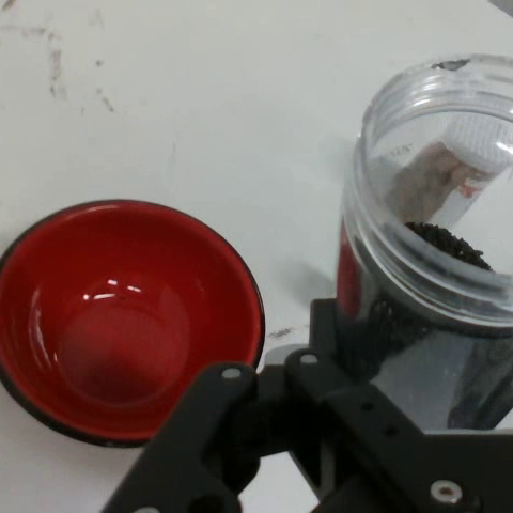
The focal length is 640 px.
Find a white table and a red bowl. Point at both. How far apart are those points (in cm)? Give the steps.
White table: pixel (221, 108), depth ≈ 56.4 cm
Red bowl: pixel (104, 321), depth ≈ 42.3 cm
Gap across the image ≈ 17.9 cm
Depth gap = 56.4 − 42.3 = 14.1 cm
Distance = √(gap across the image² + depth gap²) = √(17.9² + 14.1²) = 22.8 cm
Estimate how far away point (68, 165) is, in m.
0.48
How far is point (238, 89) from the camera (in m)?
0.58
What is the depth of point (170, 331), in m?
0.43
